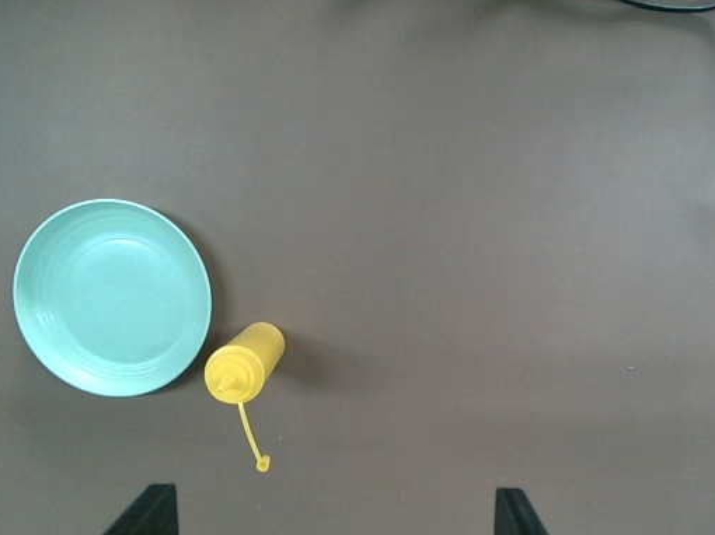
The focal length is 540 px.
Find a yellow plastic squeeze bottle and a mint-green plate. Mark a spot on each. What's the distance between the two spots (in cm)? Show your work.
Yellow plastic squeeze bottle: at (240, 366), depth ≈ 42.7 cm
Mint-green plate: at (112, 289), depth ≈ 56.4 cm
Gap across the image ≈ 18.0 cm
Depth gap = 56.4 − 42.7 = 13.7 cm
Total distance = √(gap across the image² + depth gap²) = √(18.0² + 13.7²) = 22.6 cm
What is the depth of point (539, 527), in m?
0.12
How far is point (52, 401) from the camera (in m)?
0.58
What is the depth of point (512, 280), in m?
0.56
